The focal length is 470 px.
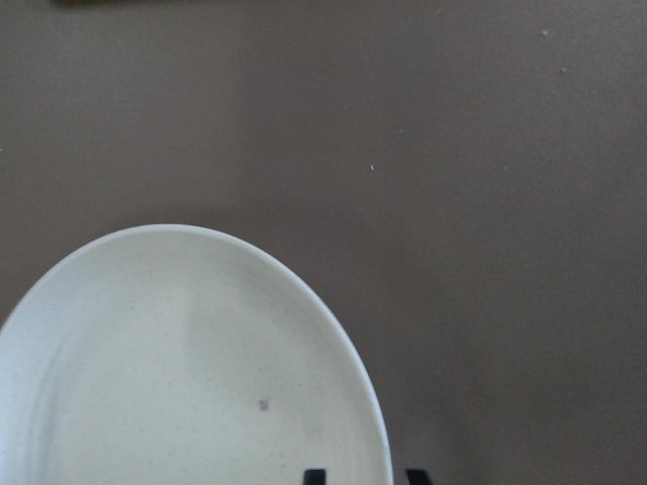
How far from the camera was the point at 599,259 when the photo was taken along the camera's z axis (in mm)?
176

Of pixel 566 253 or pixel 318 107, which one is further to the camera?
pixel 318 107

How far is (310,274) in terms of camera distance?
0.21m

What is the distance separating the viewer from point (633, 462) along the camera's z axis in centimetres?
16.3

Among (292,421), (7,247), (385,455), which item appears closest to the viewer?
(385,455)

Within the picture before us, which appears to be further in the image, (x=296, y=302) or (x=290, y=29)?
(x=290, y=29)

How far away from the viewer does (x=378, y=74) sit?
21.3 cm

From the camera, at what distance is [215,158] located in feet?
0.76

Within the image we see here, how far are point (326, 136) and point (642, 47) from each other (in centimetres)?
13.2

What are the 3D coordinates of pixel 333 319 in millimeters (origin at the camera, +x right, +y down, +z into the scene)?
(4, 33, 192)

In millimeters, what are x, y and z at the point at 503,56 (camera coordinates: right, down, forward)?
(76, -78, 198)

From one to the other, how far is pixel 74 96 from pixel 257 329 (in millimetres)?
177

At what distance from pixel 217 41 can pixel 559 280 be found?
19.8cm

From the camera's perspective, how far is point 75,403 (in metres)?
0.23

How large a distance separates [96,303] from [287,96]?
0.451 feet

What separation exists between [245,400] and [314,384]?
0.113ft

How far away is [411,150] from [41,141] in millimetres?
212

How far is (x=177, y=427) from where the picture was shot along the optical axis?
0.21m

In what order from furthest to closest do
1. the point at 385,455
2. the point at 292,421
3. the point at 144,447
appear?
the point at 144,447 → the point at 292,421 → the point at 385,455

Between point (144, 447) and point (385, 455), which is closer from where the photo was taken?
point (385, 455)

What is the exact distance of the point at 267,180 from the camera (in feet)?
0.73

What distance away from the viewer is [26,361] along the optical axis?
0.744 feet

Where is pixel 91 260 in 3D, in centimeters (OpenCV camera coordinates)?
(-10.8, 0.9, 21.7)
